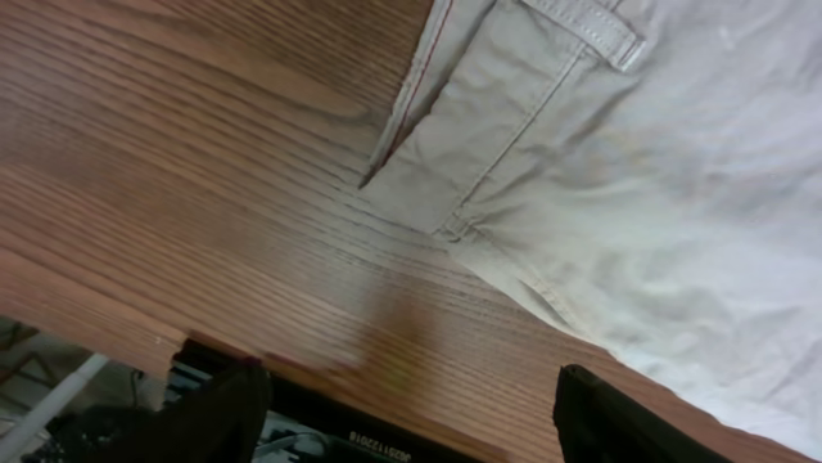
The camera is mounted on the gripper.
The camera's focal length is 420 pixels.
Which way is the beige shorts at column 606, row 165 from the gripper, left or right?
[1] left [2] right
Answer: 2
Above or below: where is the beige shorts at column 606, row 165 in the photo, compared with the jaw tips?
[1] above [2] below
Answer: 1
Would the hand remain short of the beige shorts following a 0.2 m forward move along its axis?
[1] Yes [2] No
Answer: 2
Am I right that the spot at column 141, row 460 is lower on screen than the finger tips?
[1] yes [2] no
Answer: 1
